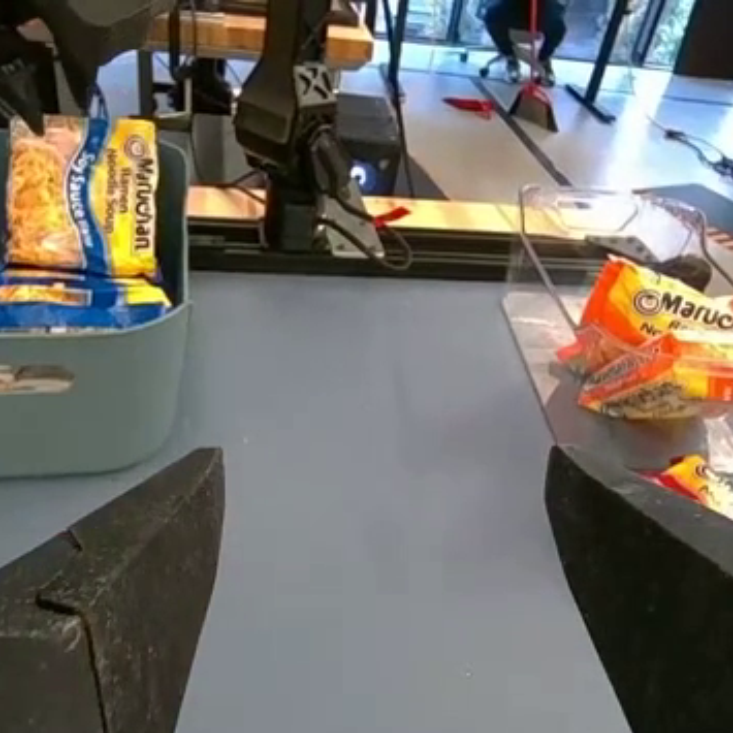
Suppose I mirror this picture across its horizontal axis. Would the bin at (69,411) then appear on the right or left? Left.
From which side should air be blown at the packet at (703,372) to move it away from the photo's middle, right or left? Left.
